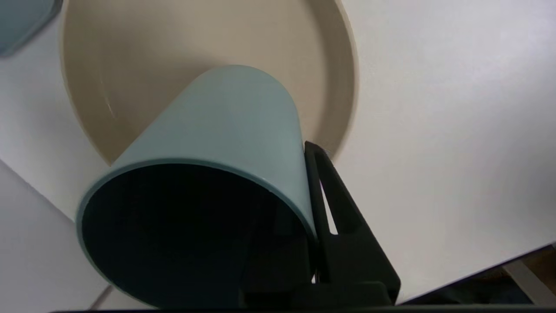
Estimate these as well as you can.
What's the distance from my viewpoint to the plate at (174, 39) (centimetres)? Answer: I'd say 21.5 centimetres.
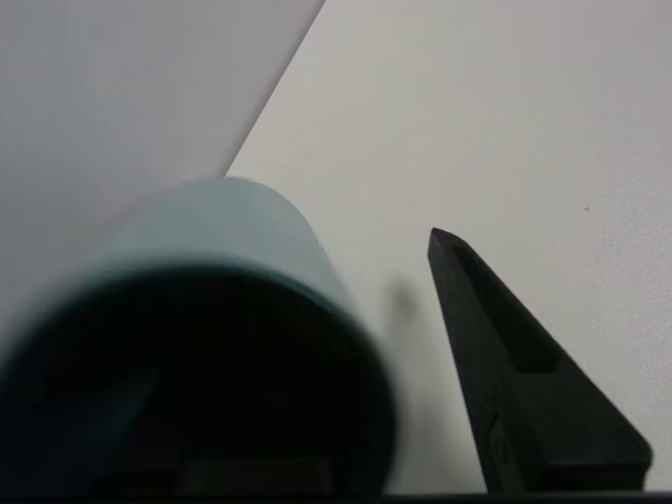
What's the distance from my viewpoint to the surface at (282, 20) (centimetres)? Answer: I'd say 21.3 centimetres.
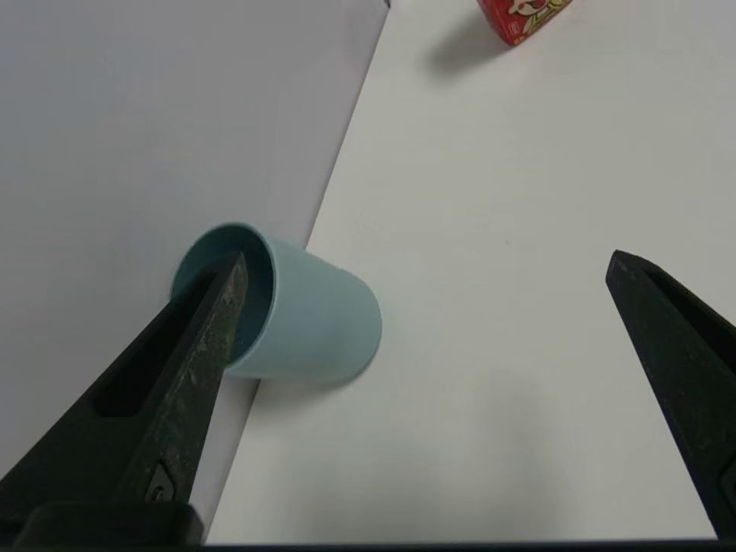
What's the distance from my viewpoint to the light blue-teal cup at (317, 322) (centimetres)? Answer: I'd say 24.9 centimetres.
